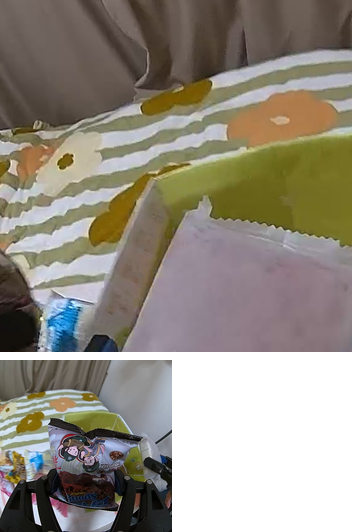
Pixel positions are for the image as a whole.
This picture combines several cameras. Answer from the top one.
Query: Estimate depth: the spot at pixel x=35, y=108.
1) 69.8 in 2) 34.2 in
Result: 1
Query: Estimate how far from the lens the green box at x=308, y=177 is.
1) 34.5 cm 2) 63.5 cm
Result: 1
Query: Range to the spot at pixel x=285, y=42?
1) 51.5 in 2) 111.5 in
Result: 1
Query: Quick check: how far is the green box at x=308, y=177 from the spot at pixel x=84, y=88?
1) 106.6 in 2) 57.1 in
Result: 2
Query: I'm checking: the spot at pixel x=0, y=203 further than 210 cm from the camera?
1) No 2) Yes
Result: 1
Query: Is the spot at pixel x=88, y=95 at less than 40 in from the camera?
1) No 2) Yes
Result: 1
